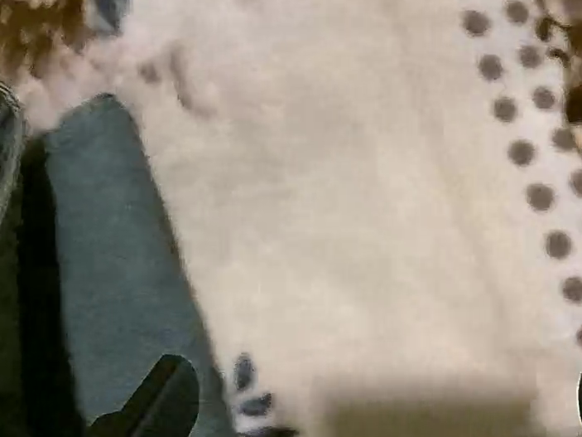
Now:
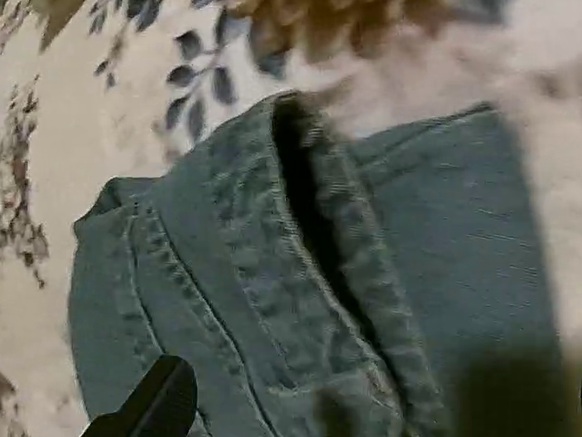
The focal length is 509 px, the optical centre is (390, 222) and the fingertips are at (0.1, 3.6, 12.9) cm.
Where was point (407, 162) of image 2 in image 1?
[55, 150]
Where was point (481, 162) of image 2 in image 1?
[102, 141]
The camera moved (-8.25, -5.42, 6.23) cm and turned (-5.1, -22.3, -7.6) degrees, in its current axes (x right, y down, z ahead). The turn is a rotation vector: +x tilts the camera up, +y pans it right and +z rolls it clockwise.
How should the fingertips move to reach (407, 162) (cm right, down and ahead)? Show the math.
In image 1: (55, 150)
Lens distortion: too large to triangulate
Depth ≈ 21.4 cm
Right of the camera = (x - centre x) * depth / focal length = (407 - 390) * 21.4 / 509 = 0.7 cm
Down from the camera = (y - centre y) * depth / focal length = (162 - 222) * 21.4 / 509 = -2.5 cm
From the fingertips = (right, down, depth) - fingertips = (0.7, -2.5, 21.4) - (0.1, 3.6, 12.9) = (0.6, -6.1, 8.5) cm
Between the fingers? no
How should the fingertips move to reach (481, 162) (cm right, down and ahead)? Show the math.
In image 1: (102, 141)
Lens distortion: too large to triangulate
Depth ≈ 20.3 cm
Right of the camera = (x - centre x) * depth / focal length = (481 - 390) * 20.3 / 509 = 3.6 cm
Down from the camera = (y - centre y) * depth / focal length = (162 - 222) * 20.3 / 509 = -2.4 cm
From the fingertips = (right, down, depth) - fingertips = (3.6, -2.4, 20.3) - (0.1, 3.6, 12.9) = (3.5, -6.0, 7.4) cm
Between the fingers? no
